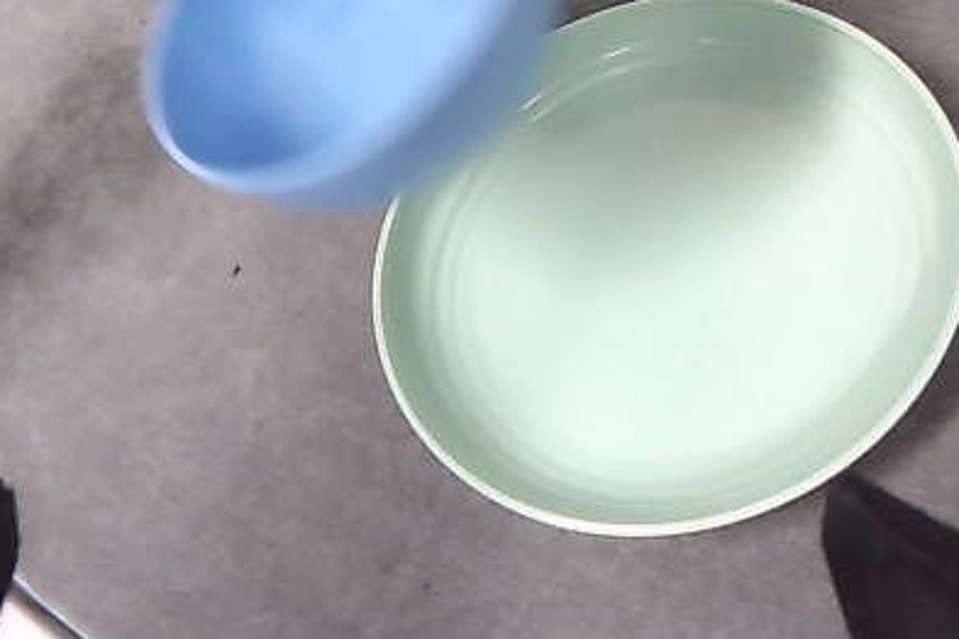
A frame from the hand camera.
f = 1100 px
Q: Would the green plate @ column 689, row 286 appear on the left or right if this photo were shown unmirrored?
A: right
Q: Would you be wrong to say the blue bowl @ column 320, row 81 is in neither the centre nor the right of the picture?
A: no
